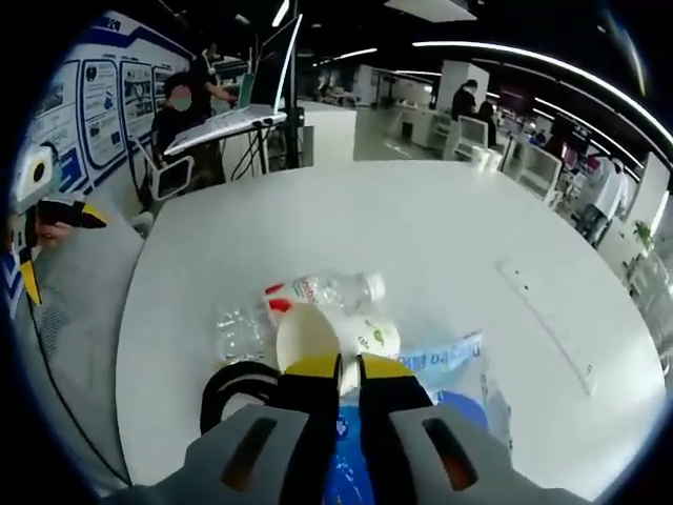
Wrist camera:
depth to the surface at (455, 128) (feet)	8
the surface at (470, 98) vs the surface at (489, 338) nearer	surface at (489, 338)
the surface at (405, 154) z distance from camera (feet)	11
distance between the surface at (470, 98) and the surface at (465, 84) (feet)	1
the surface at (465, 84) distance from viewpoint (feet)	7
viewer distance to the surface at (347, 89) (feet)	13
